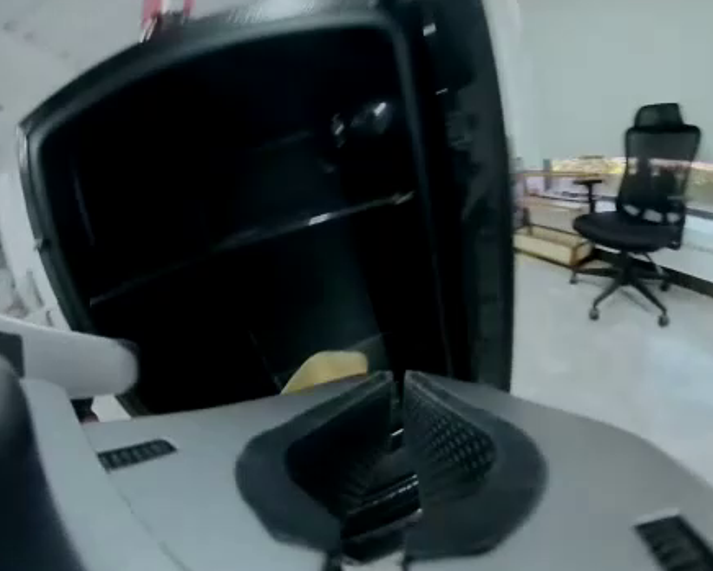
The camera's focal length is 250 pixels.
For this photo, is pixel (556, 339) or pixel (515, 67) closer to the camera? pixel (556, 339)
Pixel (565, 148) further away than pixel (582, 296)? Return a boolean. true
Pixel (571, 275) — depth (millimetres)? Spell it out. one thousand three hundred thirty-four millimetres
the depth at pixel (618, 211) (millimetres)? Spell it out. nine hundred eighty-five millimetres
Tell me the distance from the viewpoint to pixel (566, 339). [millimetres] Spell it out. nine hundred seventy-one millimetres
